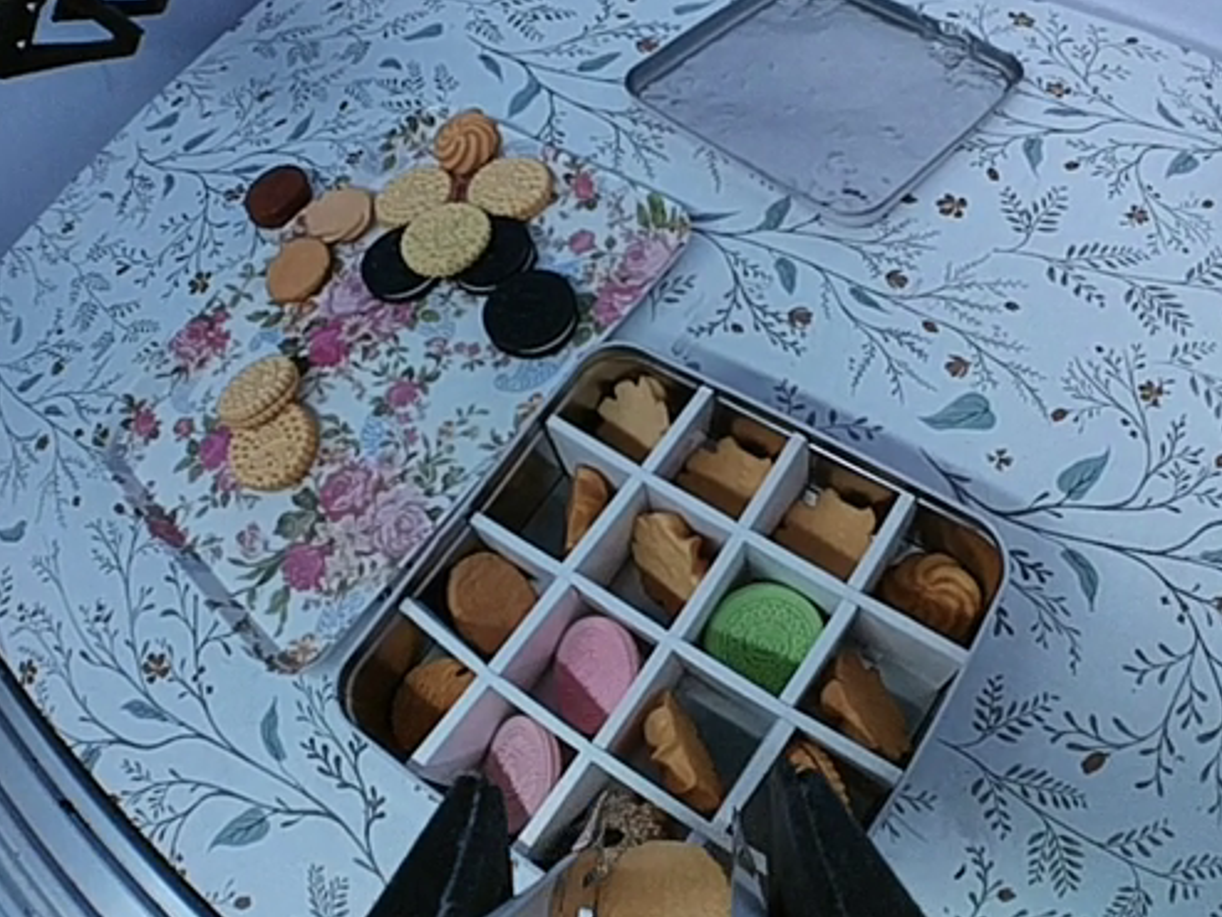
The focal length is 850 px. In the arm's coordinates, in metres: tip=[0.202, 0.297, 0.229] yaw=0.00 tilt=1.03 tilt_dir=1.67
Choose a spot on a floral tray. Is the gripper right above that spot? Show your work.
Floral tray: at (420, 405)
Where the gripper would land: (727, 842)
Error right in the picture: about -0.136 m
Error up in the picture: about 0.199 m
Picture right, in the arm's axes = (cos(yaw), sin(yaw)) = (cos(0.00), sin(0.00)) = (1.000, 0.000)
Picture up, in the arm's axes = (-sin(yaw), cos(yaw)) = (0.000, 1.000)
Move = error right * picture right + error up * picture up = -0.136 * (1.000, 0.000) + 0.199 * (0.000, 1.000) = (-0.136, 0.199) m
Target = tip + move = (0.202, 0.297) + (-0.136, 0.199) = (0.066, 0.496) m
Distance to move = sqrt((-0.136)^2 + 0.199^2) = 0.241 m
Lined up (within 0.02 m)? 0.241 >= 0.02, so no
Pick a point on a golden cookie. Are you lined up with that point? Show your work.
Golden cookie: at (271, 454)
Where the gripper would land: (727, 842)
Error right in the picture: about -0.207 m
Error up in the picture: about 0.172 m
Picture right, in the arm's axes = (cos(yaw), sin(yaw)) = (cos(0.00), sin(0.00)) = (1.000, 0.000)
Picture up, in the arm's axes = (-sin(yaw), cos(yaw)) = (0.000, 1.000)
Move = error right * picture right + error up * picture up = -0.207 * (1.000, 0.000) + 0.172 * (0.000, 1.000) = (-0.207, 0.172) m
Target = tip + move = (0.202, 0.297) + (-0.207, 0.172) = (-0.005, 0.469) m
Distance to move = sqrt((-0.207)^2 + 0.172^2) = 0.269 m
Lined up (within 0.02 m)? 0.269 >= 0.02, so no
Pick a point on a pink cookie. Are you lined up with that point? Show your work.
Pink cookie: at (596, 655)
Where the gripper would land: (727, 842)
Error right in the picture: about -0.044 m
Error up in the picture: about 0.069 m
Picture right, in the arm's axes = (cos(yaw), sin(yaw)) = (cos(0.00), sin(0.00)) = (1.000, 0.000)
Picture up, in the arm's axes = (-sin(yaw), cos(yaw)) = (0.000, 1.000)
Move = error right * picture right + error up * picture up = -0.044 * (1.000, 0.000) + 0.069 * (0.000, 1.000) = (-0.044, 0.069) m
Target = tip + move = (0.202, 0.297) + (-0.044, 0.069) = (0.158, 0.366) m
Distance to move = sqrt((-0.044)^2 + 0.069^2) = 0.082 m
Lined up (within 0.02 m)? 0.082 >= 0.02, so no
